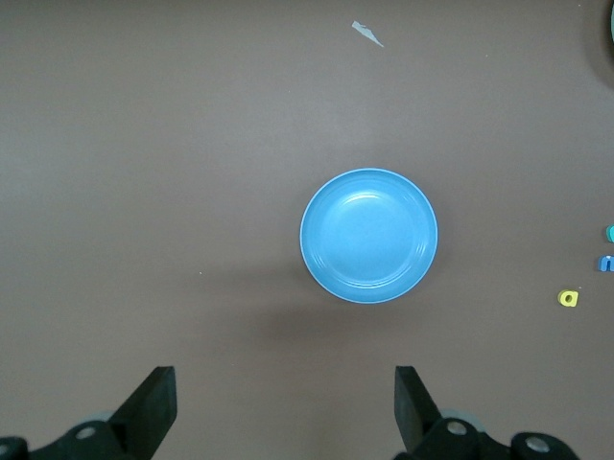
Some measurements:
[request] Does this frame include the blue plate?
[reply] Yes
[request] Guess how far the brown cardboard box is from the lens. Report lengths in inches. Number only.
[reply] Not found
